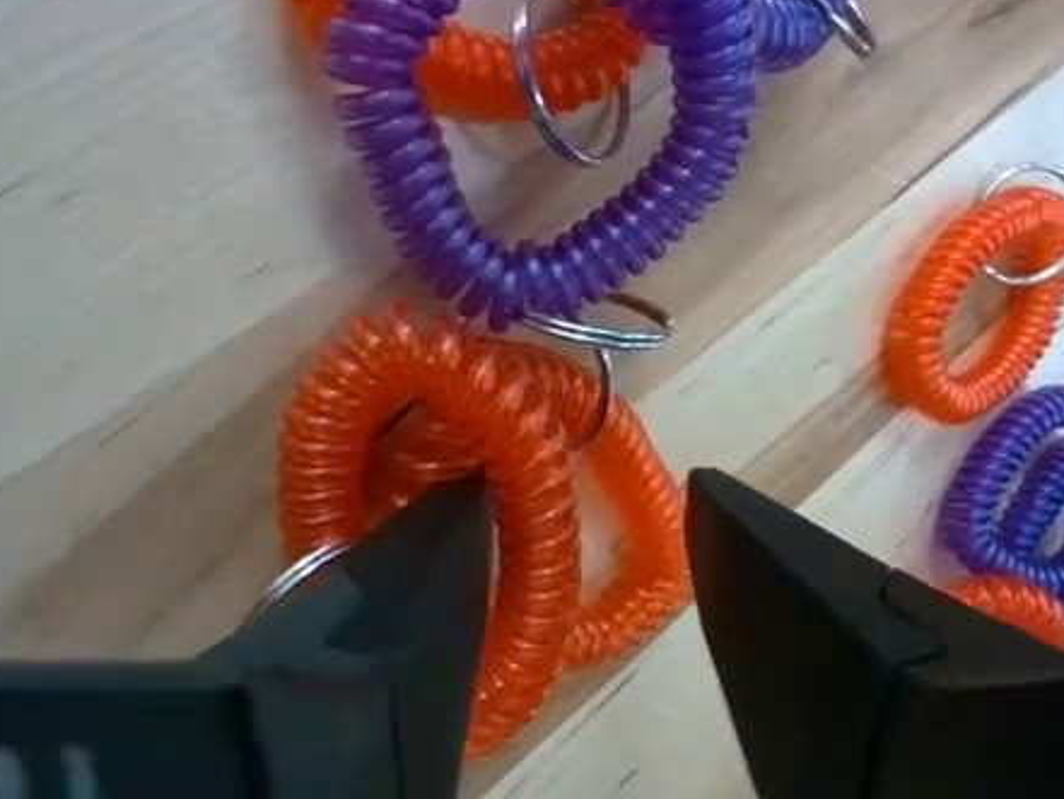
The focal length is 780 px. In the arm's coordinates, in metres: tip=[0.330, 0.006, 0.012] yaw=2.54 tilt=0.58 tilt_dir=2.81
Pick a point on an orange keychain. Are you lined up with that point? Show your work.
Orange keychain: at (563, 522)
Spot straight below the gripper: (584, 499)
Offset right in the picture ~ -0.011 m
Offset up in the picture ~ 0.003 m
Picture right, in the arm's axes = (cos(yaw), sin(yaw)) = (cos(2.54), sin(2.54)) = (-0.824, 0.566)
Picture up, in the arm's axes = (-sin(yaw), cos(yaw)) = (-0.566, -0.824)
Move = offset right * picture right + offset up * picture up = -0.011 * (-0.824, 0.566) + 0.003 * (-0.566, -0.824) = (0.007, -0.009) m
Goal = tip + move = (0.330, 0.006) + (0.007, -0.009) = (0.337, -0.003) m
Length of the move = sqrt(0.007**2 + (-0.009)**2) = 0.011 m
Lined up (within 0.02 m)? 0.011 < 0.02, so yes
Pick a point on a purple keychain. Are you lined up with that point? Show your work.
Purple keychain: at (681, 160)
Spot straight below the gripper: (584, 499)
Offset right in the picture ~ 0.000 m
Offset up in the picture ~ 0.047 m
Picture right, in the arm's axes = (cos(yaw), sin(yaw)) = (cos(2.54), sin(2.54)) = (-0.824, 0.566)
Picture up, in the arm's axes = (-sin(yaw), cos(yaw)) = (-0.566, -0.824)
Move = offset right * picture right + offset up * picture up = 0.000 * (-0.824, 0.566) + 0.047 * (-0.566, -0.824) = (-0.027, -0.039) m
Goal = tip + move = (0.330, 0.006) + (-0.027, -0.039) = (0.303, -0.033) m
Length of the move = sqrt((-0.027)**2 + (-0.039)**2) = 0.047 m
Lined up (within 0.02 m)? 0.047 >= 0.02, so no
